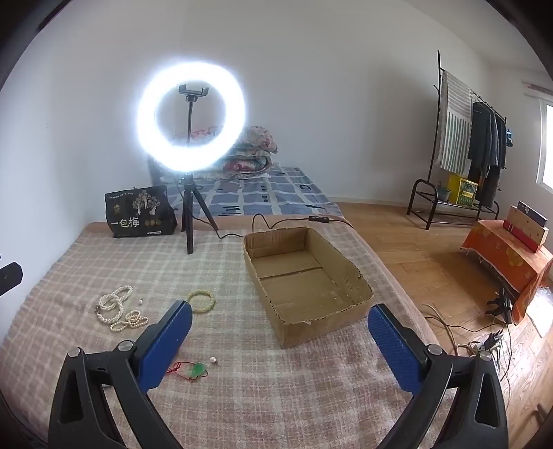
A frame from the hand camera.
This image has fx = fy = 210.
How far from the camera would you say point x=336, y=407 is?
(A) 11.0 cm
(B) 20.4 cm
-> (B) 20.4 cm
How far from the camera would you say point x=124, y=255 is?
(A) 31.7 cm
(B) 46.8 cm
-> (B) 46.8 cm
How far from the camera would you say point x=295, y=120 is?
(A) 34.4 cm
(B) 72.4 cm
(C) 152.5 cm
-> (C) 152.5 cm
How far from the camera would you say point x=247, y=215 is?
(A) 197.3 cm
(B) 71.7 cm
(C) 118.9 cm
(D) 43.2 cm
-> (B) 71.7 cm
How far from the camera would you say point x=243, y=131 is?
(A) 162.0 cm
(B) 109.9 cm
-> (B) 109.9 cm
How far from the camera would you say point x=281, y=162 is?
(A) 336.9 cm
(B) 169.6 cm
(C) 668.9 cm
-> (B) 169.6 cm
